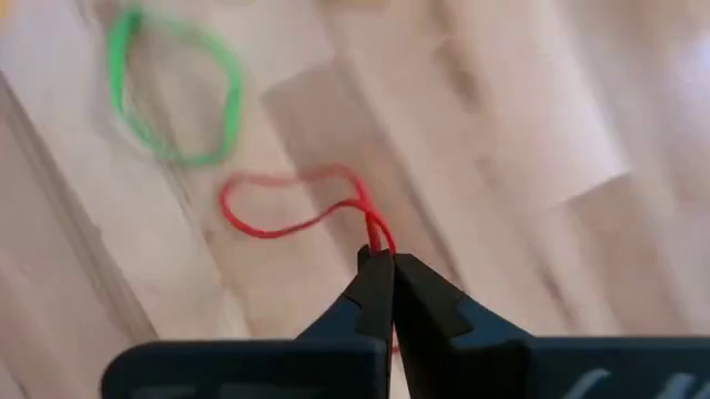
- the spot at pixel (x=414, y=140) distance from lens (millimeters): 157
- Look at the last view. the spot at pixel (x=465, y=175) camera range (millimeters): 159
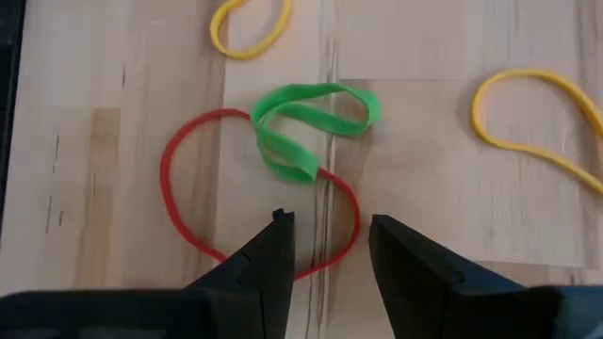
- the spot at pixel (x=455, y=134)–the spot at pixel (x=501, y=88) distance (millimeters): 23
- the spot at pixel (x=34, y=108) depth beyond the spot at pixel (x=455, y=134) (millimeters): 22
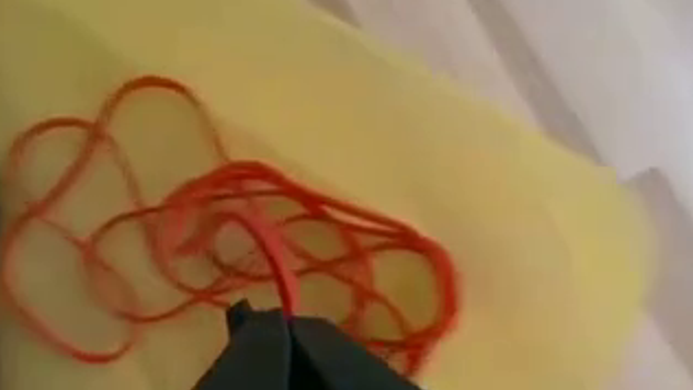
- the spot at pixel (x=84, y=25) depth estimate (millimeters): 199
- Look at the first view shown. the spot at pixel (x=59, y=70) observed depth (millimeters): 148
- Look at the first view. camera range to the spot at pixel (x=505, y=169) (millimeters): 159
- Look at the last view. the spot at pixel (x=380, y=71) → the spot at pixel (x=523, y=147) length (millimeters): 47
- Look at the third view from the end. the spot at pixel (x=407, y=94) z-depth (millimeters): 155
